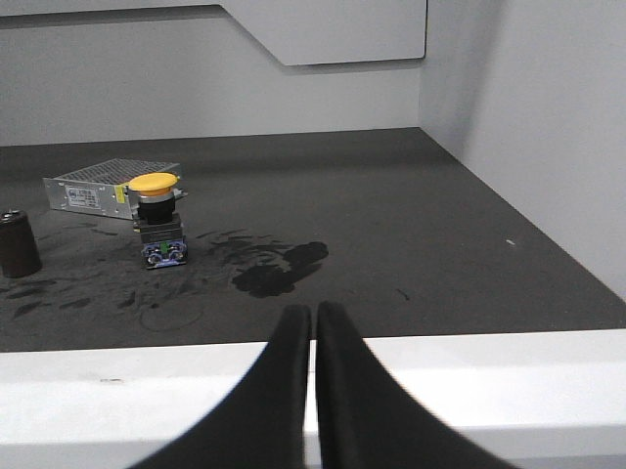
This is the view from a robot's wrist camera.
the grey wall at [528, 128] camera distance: 48.2cm
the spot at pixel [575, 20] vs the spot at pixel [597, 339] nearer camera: The spot at pixel [597, 339]
